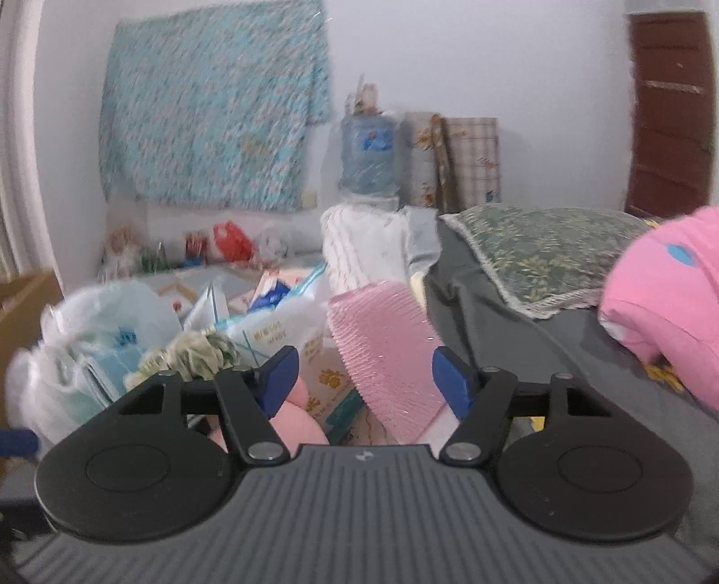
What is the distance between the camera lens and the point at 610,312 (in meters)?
0.287

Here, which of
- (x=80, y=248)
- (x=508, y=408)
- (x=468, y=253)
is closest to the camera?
(x=508, y=408)

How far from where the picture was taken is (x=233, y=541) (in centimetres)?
3.5

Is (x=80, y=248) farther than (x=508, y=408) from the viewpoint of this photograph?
Yes

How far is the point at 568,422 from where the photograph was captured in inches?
2.39

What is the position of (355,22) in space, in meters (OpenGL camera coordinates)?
(-0.053, 1.420, -1.423)

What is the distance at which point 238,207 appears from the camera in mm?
1636

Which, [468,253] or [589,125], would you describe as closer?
[468,253]

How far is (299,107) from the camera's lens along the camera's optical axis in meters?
1.548

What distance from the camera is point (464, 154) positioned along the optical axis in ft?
5.873

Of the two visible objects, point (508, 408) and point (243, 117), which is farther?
point (243, 117)

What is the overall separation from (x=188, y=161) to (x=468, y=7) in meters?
1.922

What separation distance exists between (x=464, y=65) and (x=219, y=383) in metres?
2.145

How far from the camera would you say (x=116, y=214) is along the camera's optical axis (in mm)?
1440

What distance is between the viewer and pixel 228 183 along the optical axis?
5.194 feet

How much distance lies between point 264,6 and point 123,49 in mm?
851

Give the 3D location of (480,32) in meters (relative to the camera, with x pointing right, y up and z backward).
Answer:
(0.730, 1.586, -1.586)

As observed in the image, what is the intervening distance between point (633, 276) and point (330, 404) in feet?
1.195

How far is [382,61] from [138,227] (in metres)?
1.602

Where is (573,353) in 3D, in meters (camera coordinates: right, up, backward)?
(0.229, -0.079, -0.311)

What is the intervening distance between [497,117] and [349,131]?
0.966 m

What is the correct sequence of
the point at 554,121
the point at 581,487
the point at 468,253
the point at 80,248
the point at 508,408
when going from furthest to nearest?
the point at 554,121 > the point at 80,248 > the point at 468,253 > the point at 508,408 > the point at 581,487

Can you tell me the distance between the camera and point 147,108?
1.320 metres
